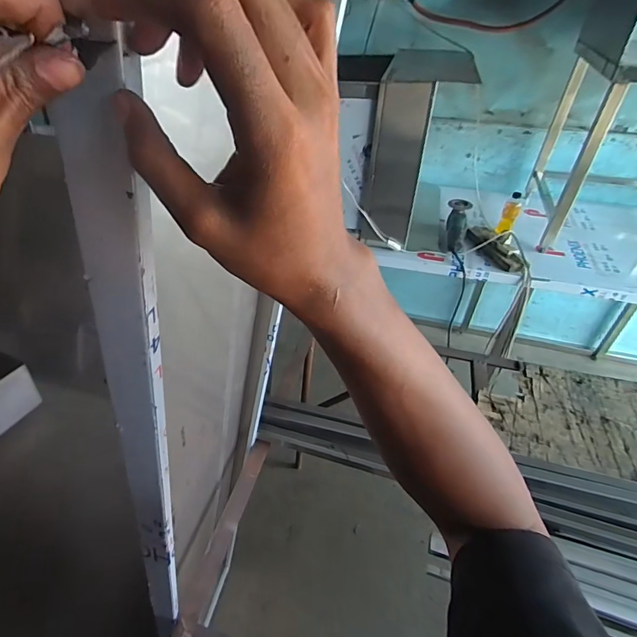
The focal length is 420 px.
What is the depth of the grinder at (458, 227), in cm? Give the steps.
Endpoints: (461, 199), (448, 252)
Physical size: about 20.9 cm
Apparent size = sqrt((461 - 448)^2 + (252 - 199)^2) = 55 px
Distance from the camera = focal length * physical size / apparent size = 420 * 20.9 / 55 = 159.6 cm
